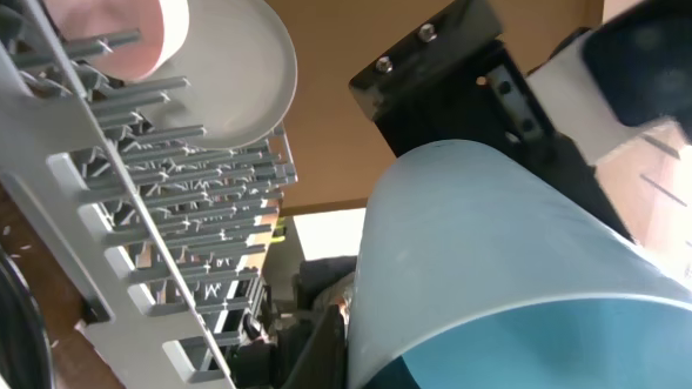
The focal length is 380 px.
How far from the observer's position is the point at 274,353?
0.550 meters

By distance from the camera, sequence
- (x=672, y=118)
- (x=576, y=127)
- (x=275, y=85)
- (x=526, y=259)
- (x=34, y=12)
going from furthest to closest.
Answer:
(x=275, y=85) > (x=34, y=12) > (x=576, y=127) > (x=672, y=118) > (x=526, y=259)

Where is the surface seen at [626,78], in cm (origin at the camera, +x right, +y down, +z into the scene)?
(11.7, -4.8, 15.3)

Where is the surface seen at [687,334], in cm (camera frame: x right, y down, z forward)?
(7.0, 2.9, 7.6)

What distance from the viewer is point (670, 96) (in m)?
0.147

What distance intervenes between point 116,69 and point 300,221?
11.165 feet

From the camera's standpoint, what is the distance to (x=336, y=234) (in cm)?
369.3

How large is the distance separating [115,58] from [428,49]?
11.48 inches

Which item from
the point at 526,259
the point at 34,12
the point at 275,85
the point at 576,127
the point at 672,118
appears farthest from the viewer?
the point at 275,85

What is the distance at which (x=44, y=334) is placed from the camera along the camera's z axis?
278mm

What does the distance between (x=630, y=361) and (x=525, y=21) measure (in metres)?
0.938

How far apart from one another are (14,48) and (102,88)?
0.099 m

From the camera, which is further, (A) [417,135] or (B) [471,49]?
(A) [417,135]

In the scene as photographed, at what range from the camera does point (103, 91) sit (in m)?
0.395

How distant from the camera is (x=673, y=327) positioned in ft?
0.258

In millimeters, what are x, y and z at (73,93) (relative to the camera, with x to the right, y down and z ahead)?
(-167, -62, 235)

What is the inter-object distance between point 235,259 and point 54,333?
265 mm

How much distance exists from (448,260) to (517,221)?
0.017m

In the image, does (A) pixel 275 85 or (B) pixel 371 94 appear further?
(A) pixel 275 85

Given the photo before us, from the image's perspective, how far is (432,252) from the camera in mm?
73

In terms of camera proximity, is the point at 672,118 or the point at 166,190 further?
the point at 166,190

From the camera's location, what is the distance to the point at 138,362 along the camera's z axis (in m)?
0.361

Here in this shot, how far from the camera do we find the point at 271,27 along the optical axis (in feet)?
1.403
